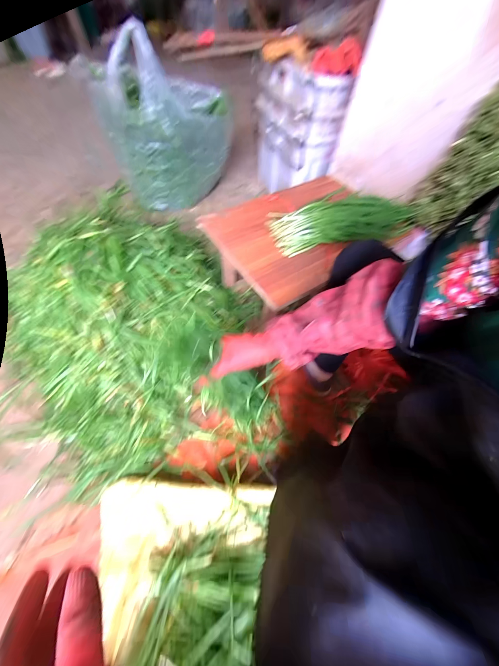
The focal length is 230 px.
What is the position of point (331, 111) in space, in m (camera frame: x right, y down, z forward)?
(0.292, -0.789, 0.820)

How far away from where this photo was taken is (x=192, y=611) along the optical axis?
0.44 metres

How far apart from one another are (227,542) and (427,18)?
1.65 m

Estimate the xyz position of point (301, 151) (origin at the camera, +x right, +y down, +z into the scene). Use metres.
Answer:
(0.207, -0.724, 0.918)

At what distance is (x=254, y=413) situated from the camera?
0.58 meters

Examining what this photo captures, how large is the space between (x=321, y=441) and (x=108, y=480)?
0.56 meters

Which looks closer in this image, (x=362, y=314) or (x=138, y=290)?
(x=362, y=314)

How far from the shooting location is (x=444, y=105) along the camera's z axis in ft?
1.98

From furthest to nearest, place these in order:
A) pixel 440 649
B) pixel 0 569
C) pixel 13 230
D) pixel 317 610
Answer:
pixel 13 230, pixel 0 569, pixel 317 610, pixel 440 649

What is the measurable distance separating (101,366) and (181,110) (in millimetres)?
972

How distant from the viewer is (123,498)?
0.52 meters

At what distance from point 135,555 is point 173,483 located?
0.478ft

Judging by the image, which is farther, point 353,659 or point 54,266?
point 54,266

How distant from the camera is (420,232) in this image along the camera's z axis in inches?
29.18

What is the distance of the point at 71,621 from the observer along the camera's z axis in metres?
0.14

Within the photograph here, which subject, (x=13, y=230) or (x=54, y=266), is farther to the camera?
(x=13, y=230)

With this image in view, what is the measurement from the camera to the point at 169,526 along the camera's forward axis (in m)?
0.53

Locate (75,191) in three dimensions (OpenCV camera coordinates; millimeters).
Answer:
(-869, -706, 1144)

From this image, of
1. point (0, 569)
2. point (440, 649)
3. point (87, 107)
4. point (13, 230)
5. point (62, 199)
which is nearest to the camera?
point (440, 649)

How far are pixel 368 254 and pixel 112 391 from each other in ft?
2.31

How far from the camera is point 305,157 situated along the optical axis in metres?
0.92

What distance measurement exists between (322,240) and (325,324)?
37.8 cm

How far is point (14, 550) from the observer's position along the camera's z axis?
0.51 metres
